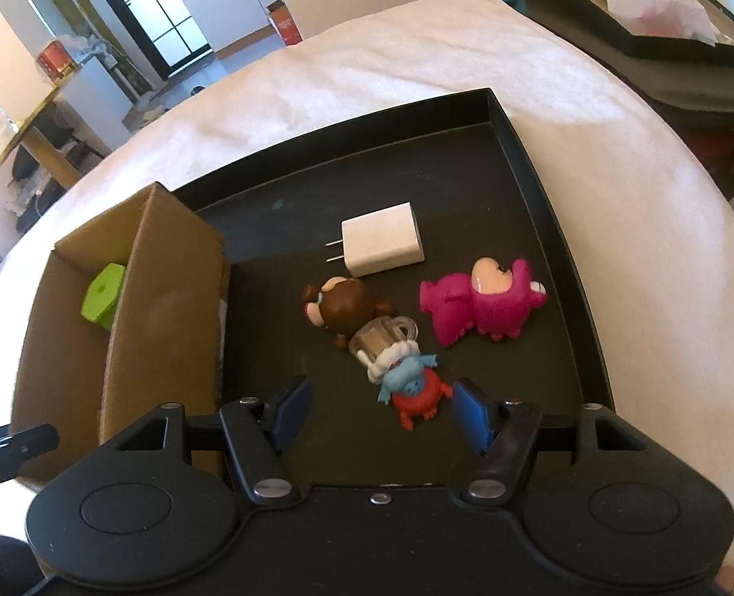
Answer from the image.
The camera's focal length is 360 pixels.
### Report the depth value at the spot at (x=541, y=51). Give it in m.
That's 0.303 meters.

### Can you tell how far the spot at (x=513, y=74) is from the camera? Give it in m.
About 0.297 meters from the camera.

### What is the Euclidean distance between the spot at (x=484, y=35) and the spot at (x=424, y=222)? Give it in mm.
Estimated: 324 millimeters.

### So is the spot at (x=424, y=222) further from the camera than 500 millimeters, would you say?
nope

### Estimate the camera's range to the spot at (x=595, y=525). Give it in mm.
Maybe 40 millimeters.

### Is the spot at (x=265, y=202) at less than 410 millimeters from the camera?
yep

